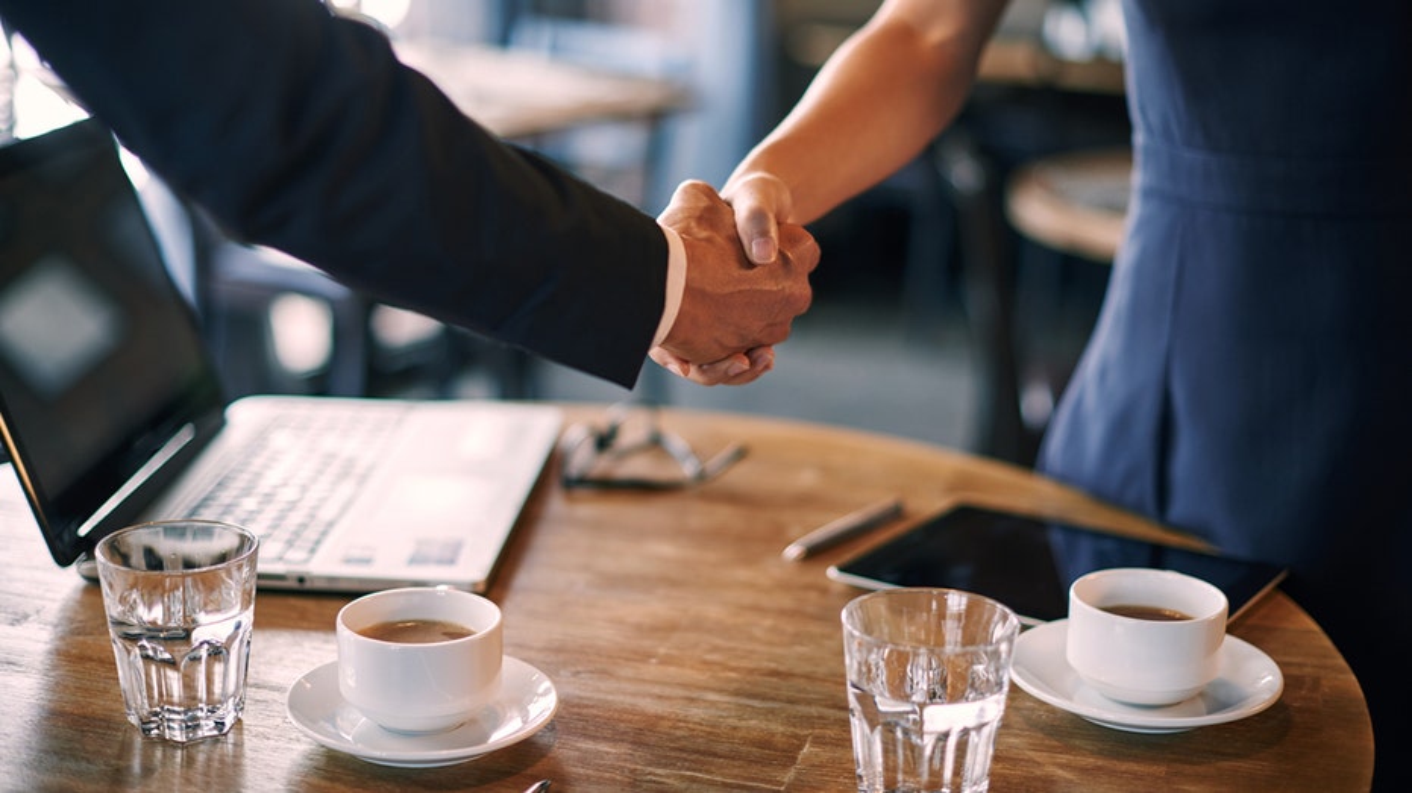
Estimate the distance that separates the white coffee cup seen at x=420, y=660 and the drinking glass seen at x=179, y=623. (Unit: m)
Answer: 0.13 meters.
Is the white saucer seen at x=422, y=749 at less than 0.8 meters from the camera?
Answer: Nope.
In this picture, how far from the camera is the spot at x=288, y=222? (Unit: m)
Answer: 1.16 meters.
Say which is nearer to the lens: the tablet or the drinking glass seen at x=179, y=623.
Answer: The drinking glass.
Say which is nearer to the lens: the laptop keyboard or the white coffee cup seen at x=420, y=660.
Answer: The white coffee cup.
In this picture, how far from the camera is the eyeglasses? (Unit: m)
Answer: 1.59 meters.
From the camera, how far is the spot at x=1209, y=159? (Unit: m)
Answer: 1.50 meters.
Quick one: depth of the spot at x=106, y=70? (Unit: m)
Answer: 1.10 meters.
